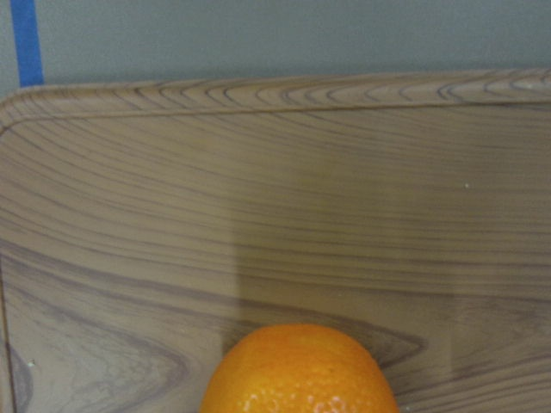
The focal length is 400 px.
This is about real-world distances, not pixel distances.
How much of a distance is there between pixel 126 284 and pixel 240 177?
63mm

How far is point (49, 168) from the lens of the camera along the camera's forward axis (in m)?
0.16

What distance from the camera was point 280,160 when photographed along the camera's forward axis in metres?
0.15

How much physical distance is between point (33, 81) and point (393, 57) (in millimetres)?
148

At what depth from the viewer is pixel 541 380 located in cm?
15.9

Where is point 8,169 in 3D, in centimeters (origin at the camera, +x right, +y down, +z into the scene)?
(-10.5, -1.6, 15.7)

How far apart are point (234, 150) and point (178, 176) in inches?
0.95

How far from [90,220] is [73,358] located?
0.189ft

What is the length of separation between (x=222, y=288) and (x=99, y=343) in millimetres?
56

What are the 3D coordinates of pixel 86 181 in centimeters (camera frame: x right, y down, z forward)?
(-7.4, -1.1, 15.7)

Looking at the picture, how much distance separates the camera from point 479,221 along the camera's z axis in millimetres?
155

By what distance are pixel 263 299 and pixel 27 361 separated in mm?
101

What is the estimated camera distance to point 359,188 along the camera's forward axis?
15.5 centimetres

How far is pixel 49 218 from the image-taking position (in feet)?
0.52

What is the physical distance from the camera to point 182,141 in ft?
0.51

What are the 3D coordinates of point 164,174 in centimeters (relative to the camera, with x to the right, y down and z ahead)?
(-4.3, -1.3, 15.6)

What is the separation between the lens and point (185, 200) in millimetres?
157

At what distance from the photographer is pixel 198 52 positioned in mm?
162
